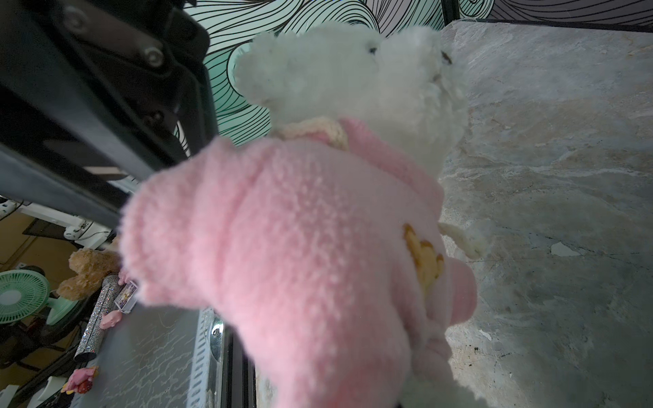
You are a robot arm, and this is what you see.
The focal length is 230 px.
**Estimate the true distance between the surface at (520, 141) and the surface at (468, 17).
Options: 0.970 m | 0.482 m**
0.482 m

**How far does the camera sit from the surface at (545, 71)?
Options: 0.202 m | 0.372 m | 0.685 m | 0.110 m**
0.372 m

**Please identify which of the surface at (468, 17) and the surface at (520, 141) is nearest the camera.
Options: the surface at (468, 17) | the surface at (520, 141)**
the surface at (520, 141)

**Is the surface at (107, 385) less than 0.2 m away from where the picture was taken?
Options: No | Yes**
No

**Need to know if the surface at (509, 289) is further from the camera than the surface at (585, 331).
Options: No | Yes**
Yes

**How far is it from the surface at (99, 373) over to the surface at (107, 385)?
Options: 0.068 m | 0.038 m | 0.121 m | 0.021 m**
0.068 m

